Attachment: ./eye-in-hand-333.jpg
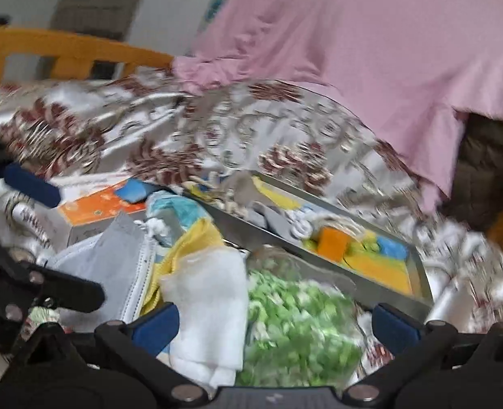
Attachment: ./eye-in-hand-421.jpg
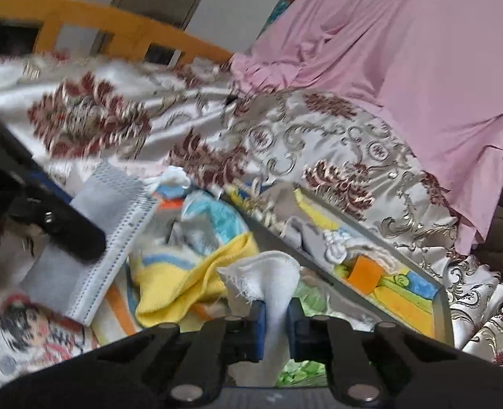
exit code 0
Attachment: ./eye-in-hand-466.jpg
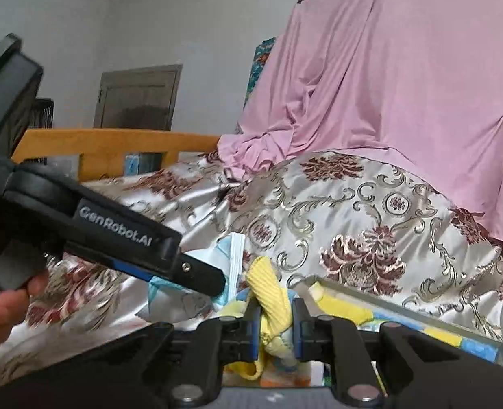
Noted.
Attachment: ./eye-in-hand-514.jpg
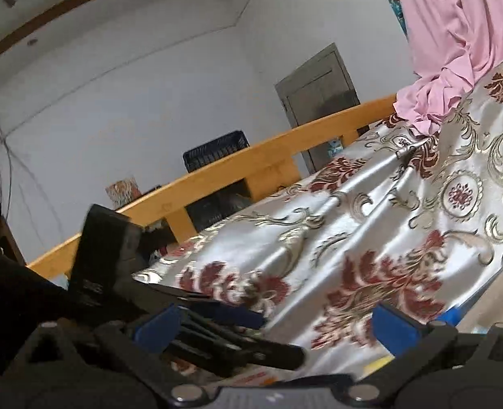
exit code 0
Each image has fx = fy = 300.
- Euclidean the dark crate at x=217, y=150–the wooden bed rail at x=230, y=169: 169.5cm.
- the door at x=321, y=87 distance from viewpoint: 174.7cm.
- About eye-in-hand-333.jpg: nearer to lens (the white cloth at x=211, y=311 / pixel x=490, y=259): The white cloth at x=211, y=311.
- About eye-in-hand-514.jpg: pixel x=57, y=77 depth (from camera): 207.9cm.
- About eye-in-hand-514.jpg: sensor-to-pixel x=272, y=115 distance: 246.2cm.
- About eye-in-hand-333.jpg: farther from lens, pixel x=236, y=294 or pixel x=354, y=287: Pixel x=354, y=287.
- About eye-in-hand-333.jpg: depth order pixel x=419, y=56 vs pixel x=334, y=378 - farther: Pixel x=419, y=56.
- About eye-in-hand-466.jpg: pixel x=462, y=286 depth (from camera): 46.0cm.
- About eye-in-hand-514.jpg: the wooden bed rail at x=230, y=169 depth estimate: 64.5cm.
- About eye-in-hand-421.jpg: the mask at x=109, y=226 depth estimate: 15.1cm.
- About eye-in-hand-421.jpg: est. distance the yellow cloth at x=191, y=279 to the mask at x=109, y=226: 6.7cm.
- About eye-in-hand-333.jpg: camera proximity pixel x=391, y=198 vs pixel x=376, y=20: Pixel x=391, y=198.
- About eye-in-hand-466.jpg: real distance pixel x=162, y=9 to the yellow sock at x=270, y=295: 211.8cm.
